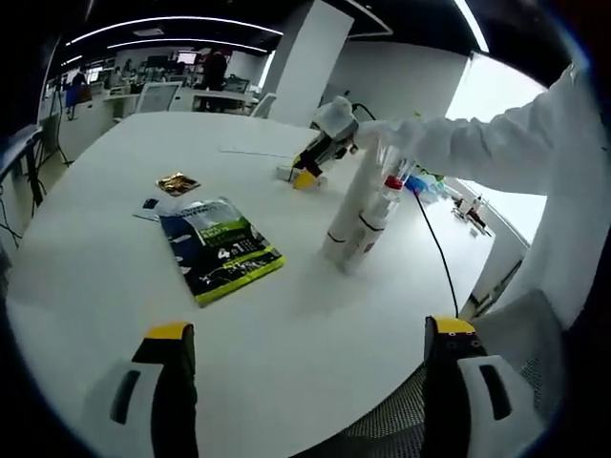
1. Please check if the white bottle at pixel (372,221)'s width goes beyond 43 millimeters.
no
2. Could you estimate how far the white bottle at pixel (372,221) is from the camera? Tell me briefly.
The white bottle at pixel (372,221) appears at a camera distance of 219 millimeters.
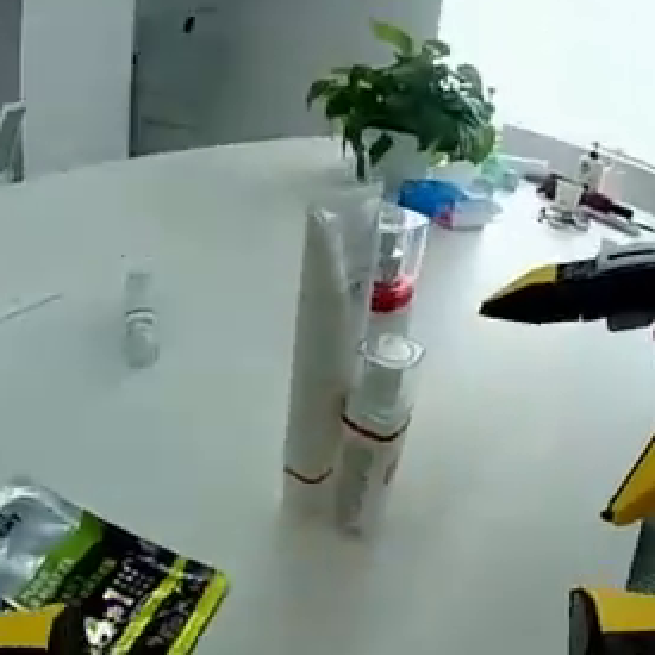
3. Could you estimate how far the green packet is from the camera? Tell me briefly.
The green packet appears at a camera distance of 240 millimeters.
